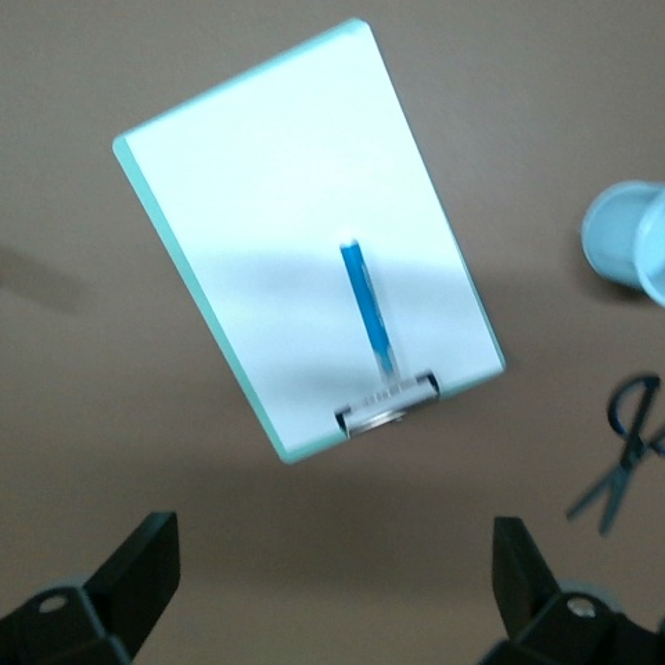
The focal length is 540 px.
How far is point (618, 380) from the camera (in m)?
0.48
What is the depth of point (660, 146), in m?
0.43
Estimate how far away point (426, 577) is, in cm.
52.8
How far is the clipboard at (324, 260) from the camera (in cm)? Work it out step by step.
Real size ~ 31.2 cm
Edge pixels: (235, 77), (401, 419)
Size in pixels = sqrt((401 - 235)**2 + (419 - 77)**2) = 380 px
Distance = focal length * real size / size in pixels = 540 * 31.2 / 380 = 44.3 cm
